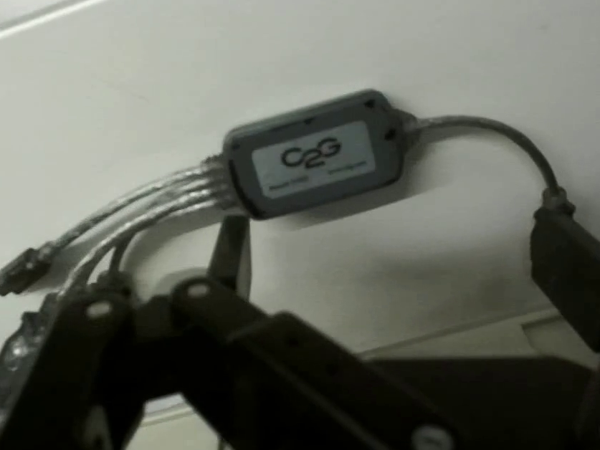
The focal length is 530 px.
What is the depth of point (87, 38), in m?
0.15
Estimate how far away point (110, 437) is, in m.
0.09
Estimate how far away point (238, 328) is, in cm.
9.6
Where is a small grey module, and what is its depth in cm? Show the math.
Location: (326, 157)
Opposite edges: (257, 176), (371, 144)
Apparent size = √((371 - 257)² + (176 - 144)²) = 118 px
Actual size ≈ 3.8 cm
Distance from the camera = focal length × actual size / apparent size = 530 × 3.8 / 118 = 17.1 cm
